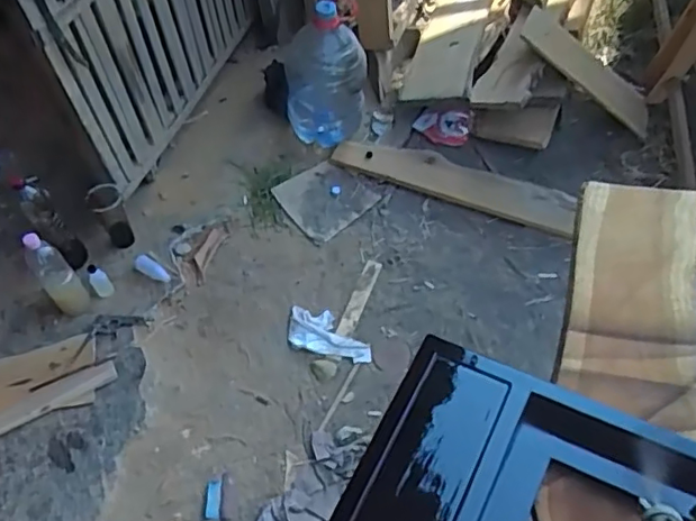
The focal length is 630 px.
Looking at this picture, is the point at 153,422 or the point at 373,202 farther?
the point at 373,202

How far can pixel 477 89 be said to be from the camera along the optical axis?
183.8 cm

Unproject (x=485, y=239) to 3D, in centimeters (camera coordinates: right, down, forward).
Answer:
(37.3, -5.7, 173.3)

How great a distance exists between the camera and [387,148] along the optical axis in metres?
1.880

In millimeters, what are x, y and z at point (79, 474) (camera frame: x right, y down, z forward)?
(-554, 441, 1299)

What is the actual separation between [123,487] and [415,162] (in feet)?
3.760

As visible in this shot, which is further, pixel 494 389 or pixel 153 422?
pixel 153 422

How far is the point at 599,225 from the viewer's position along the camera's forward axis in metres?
0.811

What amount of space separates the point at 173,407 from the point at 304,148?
863 mm

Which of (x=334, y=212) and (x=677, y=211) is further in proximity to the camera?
(x=334, y=212)

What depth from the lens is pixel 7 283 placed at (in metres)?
1.664

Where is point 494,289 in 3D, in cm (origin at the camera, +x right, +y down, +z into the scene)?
(37.6, 7.3, 163.8)

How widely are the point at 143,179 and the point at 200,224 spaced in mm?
193

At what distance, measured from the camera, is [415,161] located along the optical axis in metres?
1.857

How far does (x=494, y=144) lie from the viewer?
1.878 m

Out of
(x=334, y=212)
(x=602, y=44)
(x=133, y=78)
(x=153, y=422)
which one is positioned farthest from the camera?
(x=602, y=44)

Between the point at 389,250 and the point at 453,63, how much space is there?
67.7 centimetres

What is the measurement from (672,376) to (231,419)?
1.000 m

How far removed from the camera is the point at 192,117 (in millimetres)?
1834

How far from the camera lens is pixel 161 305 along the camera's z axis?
5.069 ft

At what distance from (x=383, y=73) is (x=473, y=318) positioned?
0.878 meters

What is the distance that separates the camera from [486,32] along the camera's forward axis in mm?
2008

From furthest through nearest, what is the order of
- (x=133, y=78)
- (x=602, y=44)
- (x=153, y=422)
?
(x=602, y=44), (x=133, y=78), (x=153, y=422)
